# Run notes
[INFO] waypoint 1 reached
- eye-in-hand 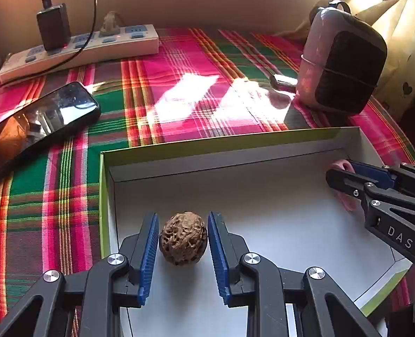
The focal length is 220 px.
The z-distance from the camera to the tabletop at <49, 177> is 138 mm.
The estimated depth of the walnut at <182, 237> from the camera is 106 mm.
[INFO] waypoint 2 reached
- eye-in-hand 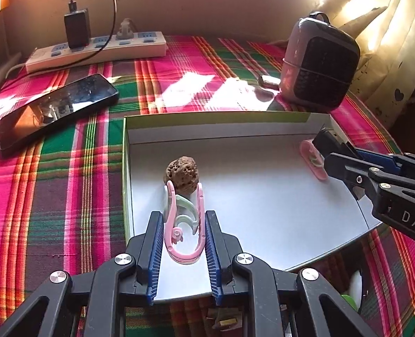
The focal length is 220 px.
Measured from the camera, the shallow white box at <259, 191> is 191 mm away.
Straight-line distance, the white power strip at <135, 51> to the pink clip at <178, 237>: 314 mm.
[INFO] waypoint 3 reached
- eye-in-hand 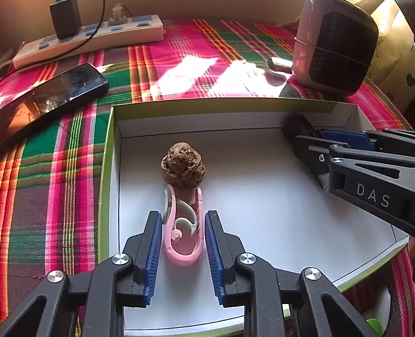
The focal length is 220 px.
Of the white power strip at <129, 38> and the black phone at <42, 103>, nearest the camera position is the black phone.
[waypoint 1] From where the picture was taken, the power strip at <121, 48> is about 242 mm away.
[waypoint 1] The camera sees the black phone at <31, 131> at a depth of 148 mm.
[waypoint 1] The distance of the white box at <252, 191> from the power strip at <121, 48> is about 246 mm.
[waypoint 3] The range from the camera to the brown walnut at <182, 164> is 126 mm.
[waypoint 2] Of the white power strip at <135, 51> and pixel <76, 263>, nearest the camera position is pixel <76, 263>.
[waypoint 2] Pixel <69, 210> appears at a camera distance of 148 mm.
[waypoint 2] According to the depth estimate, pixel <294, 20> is 447 mm from the camera.
